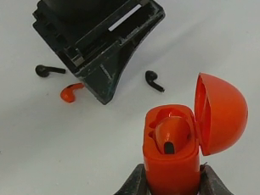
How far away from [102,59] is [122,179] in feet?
0.400

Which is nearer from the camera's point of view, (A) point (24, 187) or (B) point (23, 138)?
(A) point (24, 187)

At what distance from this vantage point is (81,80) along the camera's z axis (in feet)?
1.049

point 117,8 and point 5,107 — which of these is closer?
point 117,8

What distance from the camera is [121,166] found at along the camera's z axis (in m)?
0.343

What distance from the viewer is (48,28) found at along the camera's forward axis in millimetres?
316

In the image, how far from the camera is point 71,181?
332 millimetres

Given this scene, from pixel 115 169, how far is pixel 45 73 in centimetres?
14.1

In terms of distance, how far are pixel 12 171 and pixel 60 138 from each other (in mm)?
56

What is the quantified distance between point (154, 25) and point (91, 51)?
0.207 feet

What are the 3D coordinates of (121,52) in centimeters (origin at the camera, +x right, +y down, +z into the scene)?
(-0.7, -4.3, 33.4)

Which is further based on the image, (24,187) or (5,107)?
(5,107)

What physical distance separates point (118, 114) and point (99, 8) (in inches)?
5.07

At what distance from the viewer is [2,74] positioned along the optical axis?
0.401m

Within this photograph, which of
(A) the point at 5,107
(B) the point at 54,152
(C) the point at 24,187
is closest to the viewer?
(C) the point at 24,187

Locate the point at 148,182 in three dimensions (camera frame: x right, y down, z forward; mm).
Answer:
(7, 32, 121)

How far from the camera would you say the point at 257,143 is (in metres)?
0.366

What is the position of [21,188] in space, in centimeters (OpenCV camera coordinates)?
(-10.2, 8.8, 32.6)

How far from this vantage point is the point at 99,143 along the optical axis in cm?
35.7

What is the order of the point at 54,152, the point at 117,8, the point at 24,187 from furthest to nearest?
1. the point at 54,152
2. the point at 24,187
3. the point at 117,8

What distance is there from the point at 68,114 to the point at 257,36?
28.7 cm

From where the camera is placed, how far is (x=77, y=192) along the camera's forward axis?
32.5cm

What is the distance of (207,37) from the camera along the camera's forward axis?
459mm
